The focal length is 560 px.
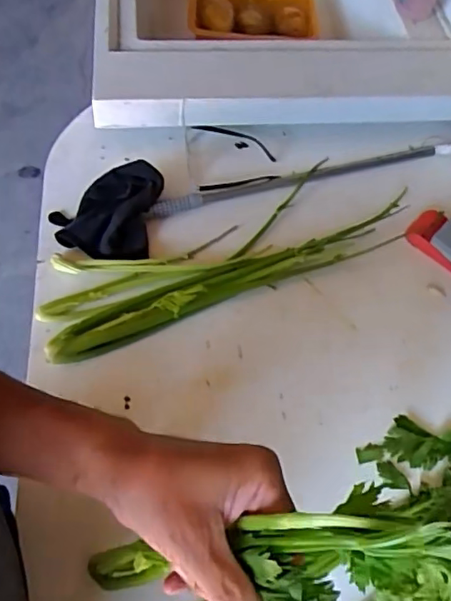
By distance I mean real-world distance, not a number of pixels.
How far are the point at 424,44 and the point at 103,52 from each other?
0.503m

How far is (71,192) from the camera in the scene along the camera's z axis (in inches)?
30.30

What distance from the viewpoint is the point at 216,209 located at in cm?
77.9

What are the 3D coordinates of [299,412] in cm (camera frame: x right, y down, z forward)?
(8.4, 12.4, 64.5)

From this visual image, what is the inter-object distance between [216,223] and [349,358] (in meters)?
0.260

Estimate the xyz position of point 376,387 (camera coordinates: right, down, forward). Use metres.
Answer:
(0.175, 0.099, 0.657)

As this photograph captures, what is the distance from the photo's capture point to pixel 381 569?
0.292 m

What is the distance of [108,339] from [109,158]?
0.302m

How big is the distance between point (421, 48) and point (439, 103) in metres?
0.122

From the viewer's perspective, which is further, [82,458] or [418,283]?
[418,283]

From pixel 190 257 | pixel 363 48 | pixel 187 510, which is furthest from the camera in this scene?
pixel 363 48

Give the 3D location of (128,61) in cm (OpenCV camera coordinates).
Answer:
(-14.1, -34.9, 78.9)

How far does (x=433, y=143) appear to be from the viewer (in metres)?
0.864

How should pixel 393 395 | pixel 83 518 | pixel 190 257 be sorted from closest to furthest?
1. pixel 83 518
2. pixel 393 395
3. pixel 190 257

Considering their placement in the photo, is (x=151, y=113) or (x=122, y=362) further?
(x=151, y=113)

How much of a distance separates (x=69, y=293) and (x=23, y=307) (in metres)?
0.957

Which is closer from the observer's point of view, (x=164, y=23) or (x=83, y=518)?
(x=83, y=518)

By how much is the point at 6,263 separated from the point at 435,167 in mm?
1267

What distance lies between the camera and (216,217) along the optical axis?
778mm

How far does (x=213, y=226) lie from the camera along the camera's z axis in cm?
77.2

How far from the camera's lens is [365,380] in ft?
2.170

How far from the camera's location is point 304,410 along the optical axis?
646 mm

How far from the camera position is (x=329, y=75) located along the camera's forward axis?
2.735 ft
